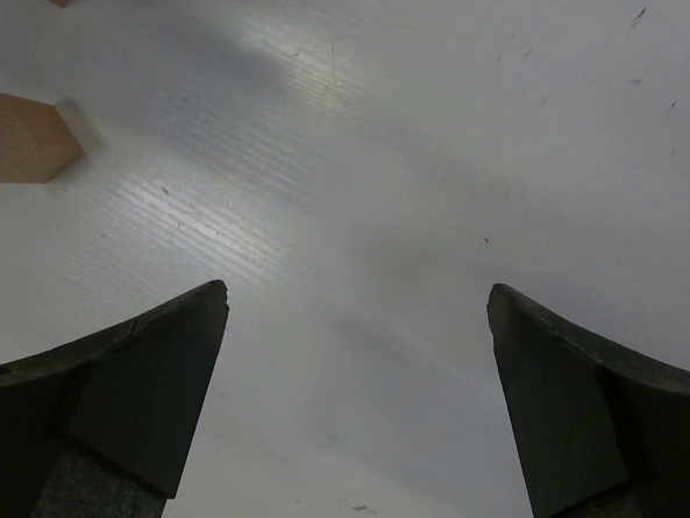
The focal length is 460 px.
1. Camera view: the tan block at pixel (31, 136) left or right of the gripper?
Should be left.
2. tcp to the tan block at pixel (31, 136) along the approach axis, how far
Close to 8.4 cm.
